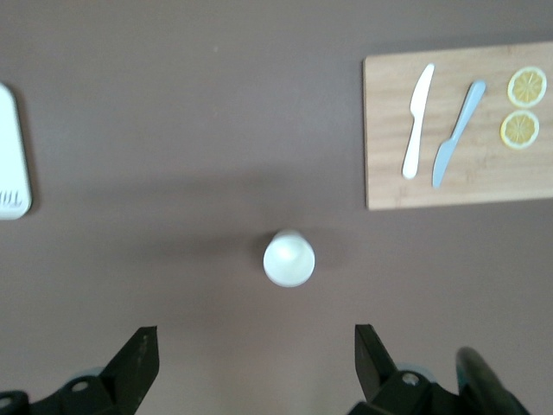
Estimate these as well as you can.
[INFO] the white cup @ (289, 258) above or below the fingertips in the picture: Above.
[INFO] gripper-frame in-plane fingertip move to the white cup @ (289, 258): Right 3.1 centimeters; down 6.5 centimeters.
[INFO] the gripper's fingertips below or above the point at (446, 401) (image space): Above.
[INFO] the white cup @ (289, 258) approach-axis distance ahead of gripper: 37.3 centimeters.
